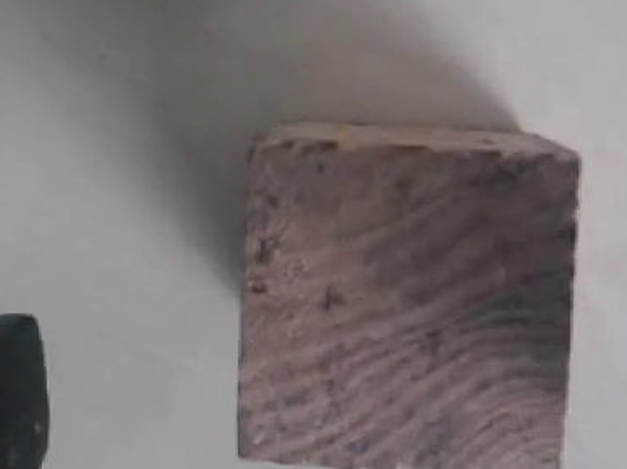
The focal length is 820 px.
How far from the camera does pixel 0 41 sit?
17.3 centimetres

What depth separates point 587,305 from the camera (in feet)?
0.554

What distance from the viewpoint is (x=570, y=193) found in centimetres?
11.2

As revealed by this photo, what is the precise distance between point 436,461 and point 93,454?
9.4 cm

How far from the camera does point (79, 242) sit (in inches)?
7.07

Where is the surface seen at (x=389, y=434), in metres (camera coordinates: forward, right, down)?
(0.123, 0.011, 0.029)

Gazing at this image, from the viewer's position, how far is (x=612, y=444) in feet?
0.573

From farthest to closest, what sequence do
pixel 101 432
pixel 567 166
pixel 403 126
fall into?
pixel 101 432 → pixel 403 126 → pixel 567 166

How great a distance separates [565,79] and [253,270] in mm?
79

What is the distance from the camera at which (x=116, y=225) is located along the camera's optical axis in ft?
0.583

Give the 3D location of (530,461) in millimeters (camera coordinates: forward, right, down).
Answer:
(122, 31, 32)

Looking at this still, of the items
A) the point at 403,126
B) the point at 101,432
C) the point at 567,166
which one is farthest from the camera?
the point at 101,432

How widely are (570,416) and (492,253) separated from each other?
7.4 centimetres

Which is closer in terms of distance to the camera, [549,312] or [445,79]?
[549,312]

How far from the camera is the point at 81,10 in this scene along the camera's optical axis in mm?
169

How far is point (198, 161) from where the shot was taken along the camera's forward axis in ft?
0.566

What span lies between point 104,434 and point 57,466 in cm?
1.3

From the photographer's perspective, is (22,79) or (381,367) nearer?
(381,367)

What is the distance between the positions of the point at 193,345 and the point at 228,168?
39 mm

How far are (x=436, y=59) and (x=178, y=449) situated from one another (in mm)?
100

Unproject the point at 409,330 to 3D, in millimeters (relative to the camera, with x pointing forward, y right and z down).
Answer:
(120, 14, 14)

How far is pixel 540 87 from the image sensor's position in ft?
0.528
